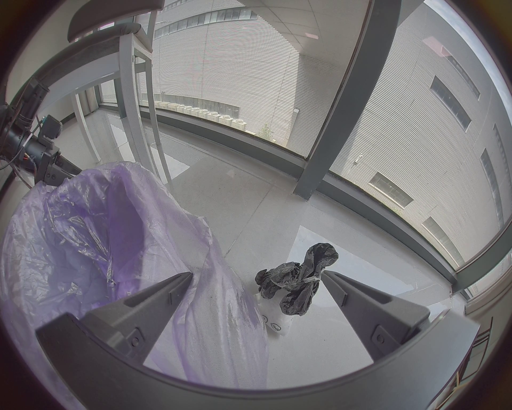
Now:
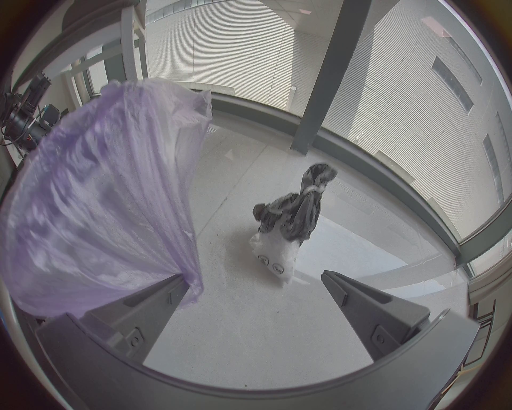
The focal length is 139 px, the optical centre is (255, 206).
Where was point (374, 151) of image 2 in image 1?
[375, 192]
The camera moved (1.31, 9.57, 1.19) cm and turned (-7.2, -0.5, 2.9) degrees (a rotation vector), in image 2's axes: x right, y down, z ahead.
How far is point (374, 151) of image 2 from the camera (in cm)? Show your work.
In image 1: (375, 192)
Lens distortion: too large to triangulate
Estimated depth ≈ 48.7 cm
